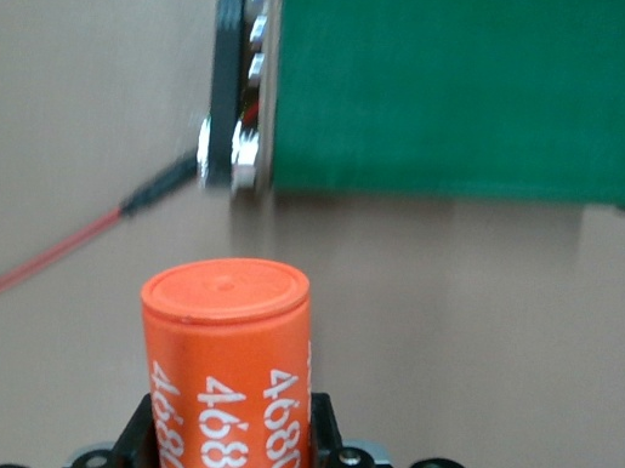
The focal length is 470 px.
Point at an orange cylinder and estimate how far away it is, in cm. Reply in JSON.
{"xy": [227, 320], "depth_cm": 10.8}
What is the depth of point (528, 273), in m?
0.254
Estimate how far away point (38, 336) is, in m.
0.247
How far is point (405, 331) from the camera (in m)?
0.254
